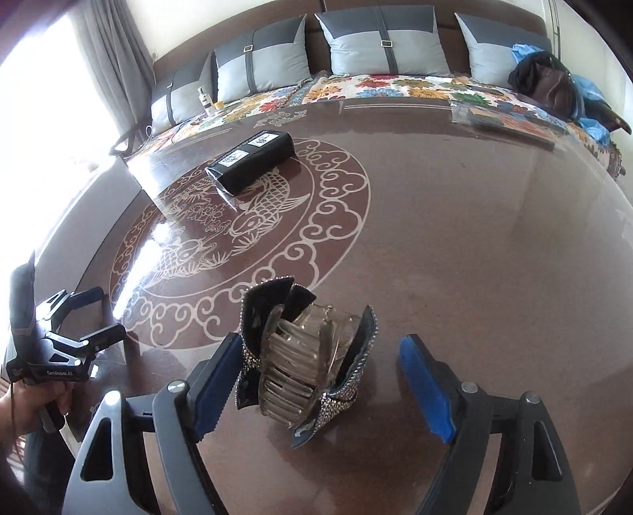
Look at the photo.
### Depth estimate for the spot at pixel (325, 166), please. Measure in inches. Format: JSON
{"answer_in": 10.1}

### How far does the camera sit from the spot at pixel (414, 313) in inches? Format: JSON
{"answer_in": 5.6}

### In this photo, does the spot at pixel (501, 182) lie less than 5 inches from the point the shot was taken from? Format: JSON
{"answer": false}

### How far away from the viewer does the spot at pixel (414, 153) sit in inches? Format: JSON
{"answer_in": 9.5}

